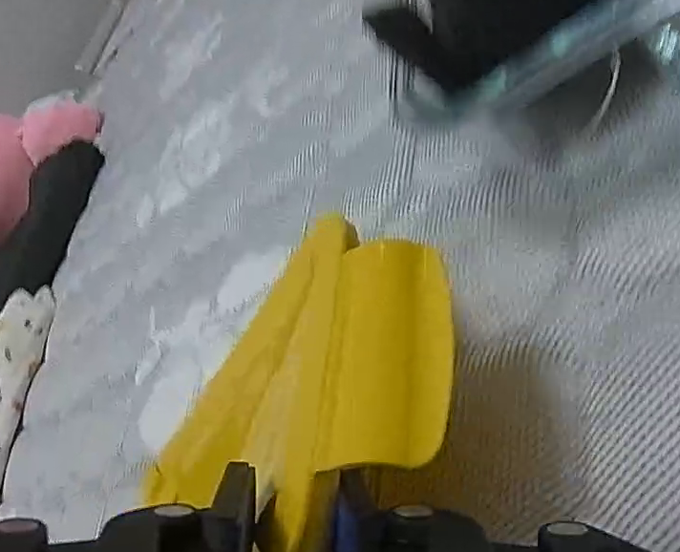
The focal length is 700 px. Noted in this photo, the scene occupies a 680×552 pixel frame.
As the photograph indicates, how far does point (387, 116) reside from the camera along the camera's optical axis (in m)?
0.333

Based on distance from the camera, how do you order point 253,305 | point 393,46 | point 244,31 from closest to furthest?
point 393,46
point 253,305
point 244,31

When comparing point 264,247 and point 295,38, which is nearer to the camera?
point 264,247

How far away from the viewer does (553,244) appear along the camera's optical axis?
0.211 metres

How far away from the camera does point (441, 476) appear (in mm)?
202

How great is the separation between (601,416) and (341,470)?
0.280ft

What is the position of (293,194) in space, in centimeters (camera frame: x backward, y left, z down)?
(-36.9, 2.4, -4.3)

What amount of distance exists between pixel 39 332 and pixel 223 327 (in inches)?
14.71

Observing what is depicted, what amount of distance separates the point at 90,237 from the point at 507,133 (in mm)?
542

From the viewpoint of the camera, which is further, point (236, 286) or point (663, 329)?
point (236, 286)

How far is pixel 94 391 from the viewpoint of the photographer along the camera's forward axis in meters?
0.476

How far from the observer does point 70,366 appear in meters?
0.555

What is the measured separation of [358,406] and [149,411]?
0.292 meters

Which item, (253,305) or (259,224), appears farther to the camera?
(259,224)

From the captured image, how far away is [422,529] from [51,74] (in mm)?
1517

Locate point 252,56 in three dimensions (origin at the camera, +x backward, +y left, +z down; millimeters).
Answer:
(-545, 67, -175)

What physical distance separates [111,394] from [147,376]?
0.056 meters

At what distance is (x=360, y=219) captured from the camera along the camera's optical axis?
30.7 centimetres

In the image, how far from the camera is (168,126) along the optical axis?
25.57 inches

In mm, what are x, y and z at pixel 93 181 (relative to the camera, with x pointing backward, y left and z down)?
(-811, 293, -115)

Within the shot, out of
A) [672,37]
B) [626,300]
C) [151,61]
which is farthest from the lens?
[151,61]

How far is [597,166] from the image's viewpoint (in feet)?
0.689

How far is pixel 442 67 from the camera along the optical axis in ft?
0.675
